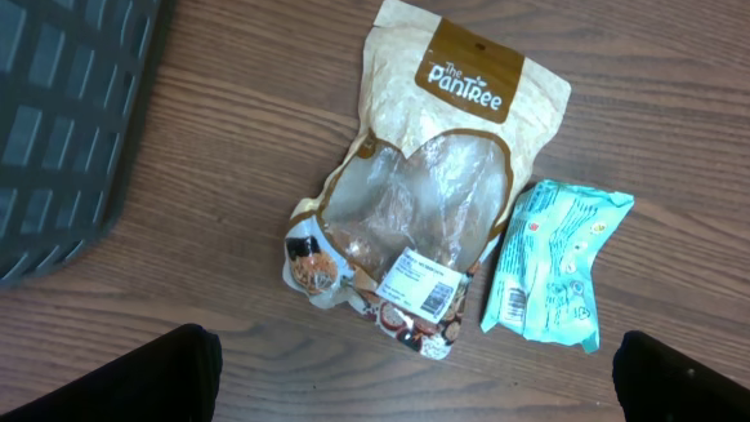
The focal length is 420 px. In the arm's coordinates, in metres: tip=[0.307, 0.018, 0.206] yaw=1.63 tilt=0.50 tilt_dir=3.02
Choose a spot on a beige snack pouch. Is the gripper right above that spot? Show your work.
Beige snack pouch: pixel (393, 236)
Spot straight below the gripper: (386, 261)
Error right in the image ~ 0.005 m
Error up in the image ~ 0.017 m
Image right, in the arm's axes = (cos(yaw), sin(yaw)) = (cos(1.63), sin(1.63)) = (-0.059, 0.998)
Image up, in the arm's axes = (-sin(yaw), cos(yaw)) = (-0.998, -0.059)
Move = error right * image right + error up * image up = 0.005 * (-0.059, 0.998) + 0.017 * (-0.998, -0.059) = (-0.017, 0.004) m
Target = tip + move = (0.307, 0.018) + (-0.017, 0.004) = (0.290, 0.022) m
Distance to move = sqrt((-0.017)**2 + 0.004**2) = 0.017 m
Lined up (within 0.02 m)? 0.017 < 0.02, so yes
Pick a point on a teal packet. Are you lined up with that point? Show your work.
Teal packet: pixel (568, 217)
Spot straight below the gripper: (386, 261)
Error right in the image ~ 0.124 m
Error up in the image ~ 0.031 m
Image right, in the arm's axes = (cos(yaw), sin(yaw)) = (cos(1.63), sin(1.63)) = (-0.059, 0.998)
Image up, in the arm's axes = (-sin(yaw), cos(yaw)) = (-0.998, -0.059)
Move = error right * image right + error up * image up = 0.124 * (-0.059, 0.998) + 0.031 * (-0.998, -0.059) = (-0.038, 0.122) m
Target = tip + move = (0.307, 0.018) + (-0.038, 0.122) = (0.269, 0.140) m
Distance to move = sqrt((-0.038)**2 + 0.122**2) = 0.128 m
Lined up (within 0.02 m)? 0.128 >= 0.02, so no
